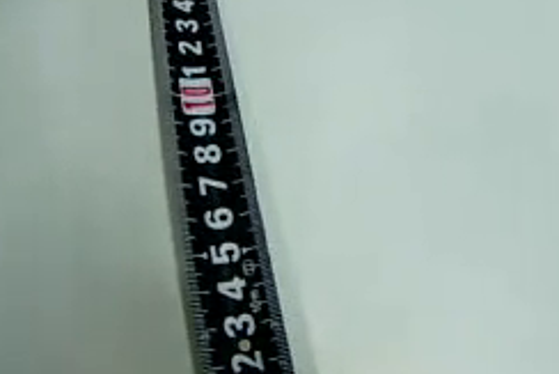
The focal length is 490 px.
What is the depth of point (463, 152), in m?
0.152
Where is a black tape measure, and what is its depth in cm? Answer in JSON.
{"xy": [237, 322], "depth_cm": 12.4}
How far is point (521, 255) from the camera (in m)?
0.140
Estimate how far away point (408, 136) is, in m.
0.155
